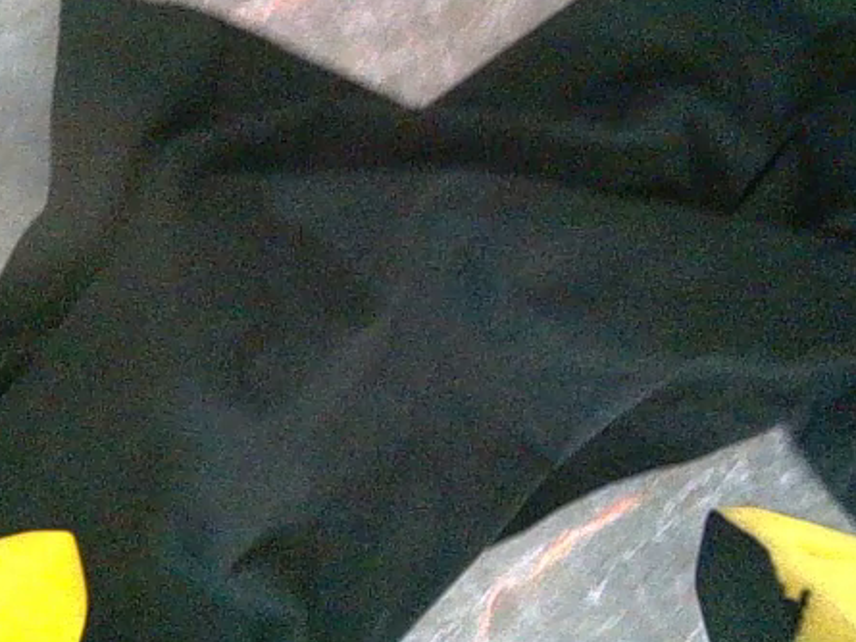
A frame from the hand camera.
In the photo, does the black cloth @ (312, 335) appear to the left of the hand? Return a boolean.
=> True
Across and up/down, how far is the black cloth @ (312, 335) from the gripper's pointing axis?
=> 24 mm left; 54 mm down
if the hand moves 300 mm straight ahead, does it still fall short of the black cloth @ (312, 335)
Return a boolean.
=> False
